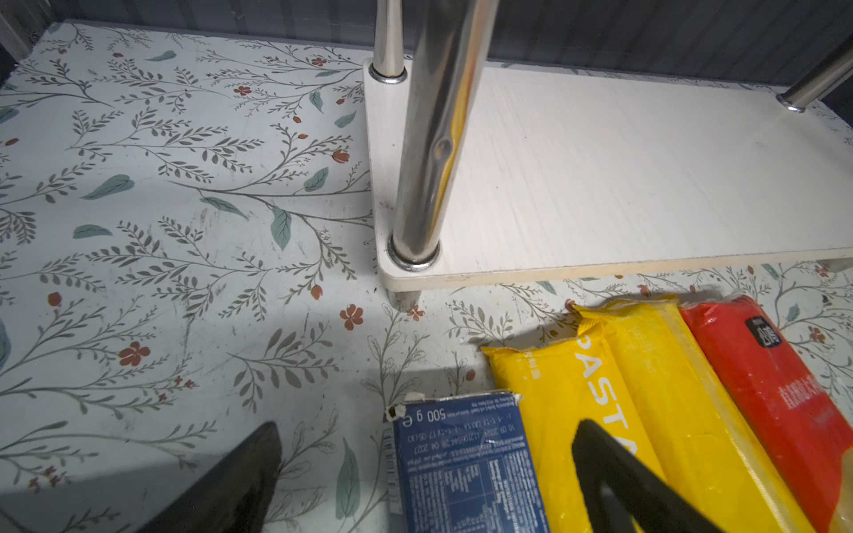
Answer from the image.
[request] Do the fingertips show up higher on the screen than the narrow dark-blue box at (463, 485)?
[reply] yes
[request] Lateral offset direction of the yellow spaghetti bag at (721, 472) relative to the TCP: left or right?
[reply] right
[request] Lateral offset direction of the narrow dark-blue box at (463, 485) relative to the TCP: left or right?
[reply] right
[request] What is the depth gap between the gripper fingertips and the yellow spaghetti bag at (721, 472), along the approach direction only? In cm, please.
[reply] about 4.0 centimetres
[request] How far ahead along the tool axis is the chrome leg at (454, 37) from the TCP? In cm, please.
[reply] about 2.9 centimetres
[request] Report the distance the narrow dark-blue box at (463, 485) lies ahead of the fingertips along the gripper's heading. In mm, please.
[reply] about 22 millimetres
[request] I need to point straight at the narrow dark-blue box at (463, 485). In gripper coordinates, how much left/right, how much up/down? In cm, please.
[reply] right: 1.8 centimetres; down: 6.6 centimetres
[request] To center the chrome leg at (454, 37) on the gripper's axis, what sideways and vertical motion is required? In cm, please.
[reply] right: 0.7 centimetres; up: 10.2 centimetres
